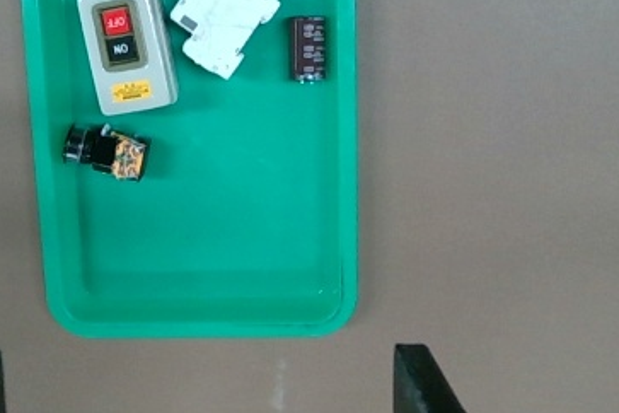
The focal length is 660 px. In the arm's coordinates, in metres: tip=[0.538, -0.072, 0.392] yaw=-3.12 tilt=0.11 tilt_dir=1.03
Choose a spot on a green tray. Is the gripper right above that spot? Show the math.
Green tray: at (232, 238)
Where the gripper would land: (258, 100)
Offset right in the picture ≈ -0.025 m
Offset up in the picture ≈ -0.119 m
Picture right, in the arm's axes = (cos(yaw), sin(yaw)) = (cos(-3.12), sin(-3.12)) = (-1.000, -0.022)
Picture up, in the arm's axes = (-sin(yaw), cos(yaw)) = (0.022, -1.000)
Move = offset right × picture right + offset up × picture up = -0.025 × (-1.000, -0.022) + (-0.119) × (0.022, -1.000) = (0.022, 0.120) m
New position = tip + move = (0.538, -0.072) + (0.022, 0.120) = (0.560, 0.048) m
Distance to move = √(0.022² + 0.120²) = 0.122 m
Lined up (within 0.02 m)? 0.122 ≥ 0.02, so no
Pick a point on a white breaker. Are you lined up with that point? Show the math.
White breaker: at (222, 16)
Where the gripper would land: (258, 100)
Offset right in the picture ≈ -0.025 m
Offset up in the picture ≈ 0.072 m
Picture right, in the arm's axes = (cos(yaw), sin(yaw)) = (cos(-3.12), sin(-3.12)) = (-1.000, -0.022)
Picture up, in the arm's axes = (-sin(yaw), cos(yaw)) = (0.022, -1.000)
Move = offset right × picture right + offset up × picture up = -0.025 × (-1.000, -0.022) + 0.072 × (0.022, -1.000) = (0.027, -0.071) m
New position = tip + move = (0.538, -0.072) + (0.027, -0.071) = (0.565, -0.143) m
Distance to move = √(0.027² + (-0.071)²) = 0.076 m
Lined up (within 0.02 m)? 0.076 ≥ 0.02, so no
